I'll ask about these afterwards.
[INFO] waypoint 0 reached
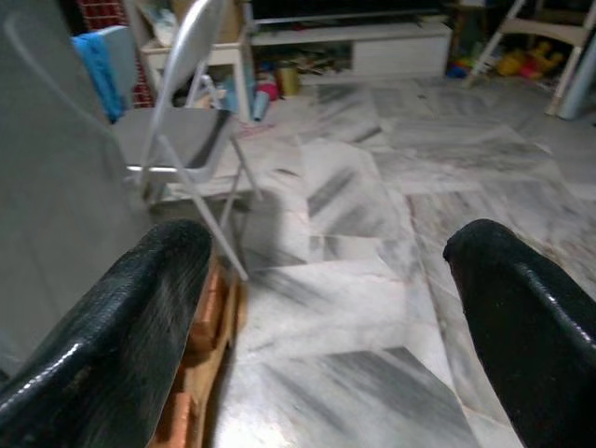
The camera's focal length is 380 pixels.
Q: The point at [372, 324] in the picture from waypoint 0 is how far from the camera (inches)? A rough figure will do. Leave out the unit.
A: 39
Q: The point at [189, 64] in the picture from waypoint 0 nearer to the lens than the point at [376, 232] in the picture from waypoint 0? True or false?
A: true
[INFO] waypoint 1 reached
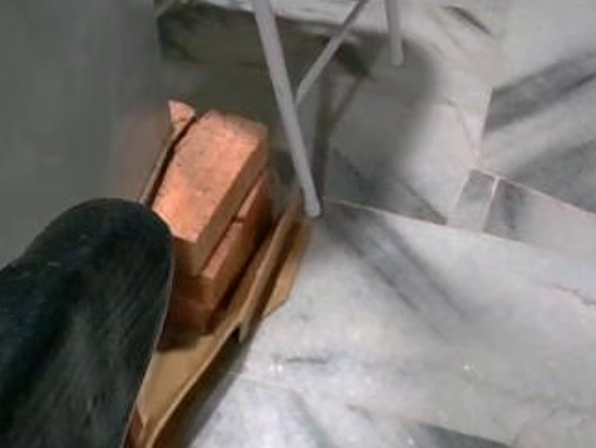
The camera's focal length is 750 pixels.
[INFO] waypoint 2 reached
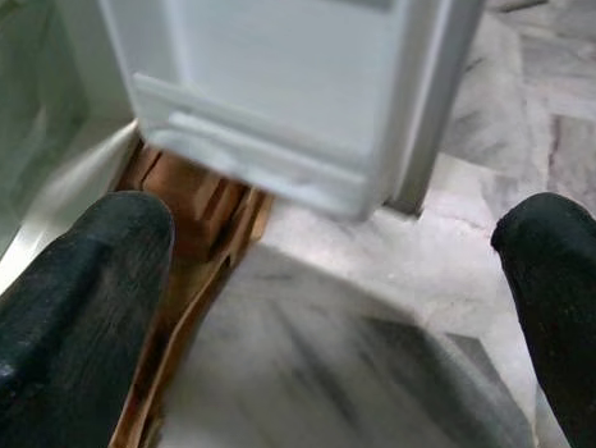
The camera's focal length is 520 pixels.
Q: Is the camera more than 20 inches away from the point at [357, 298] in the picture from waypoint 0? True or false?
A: true
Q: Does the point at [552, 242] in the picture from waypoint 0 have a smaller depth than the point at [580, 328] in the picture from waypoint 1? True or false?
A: false
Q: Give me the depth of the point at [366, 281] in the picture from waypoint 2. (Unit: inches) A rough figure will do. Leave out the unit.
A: 37
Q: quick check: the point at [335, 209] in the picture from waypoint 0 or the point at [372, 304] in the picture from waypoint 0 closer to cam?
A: point at [372, 304] in the picture from waypoint 0
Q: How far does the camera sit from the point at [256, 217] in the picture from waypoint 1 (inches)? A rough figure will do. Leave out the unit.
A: 38
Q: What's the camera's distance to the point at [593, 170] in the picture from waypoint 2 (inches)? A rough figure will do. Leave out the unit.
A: 44
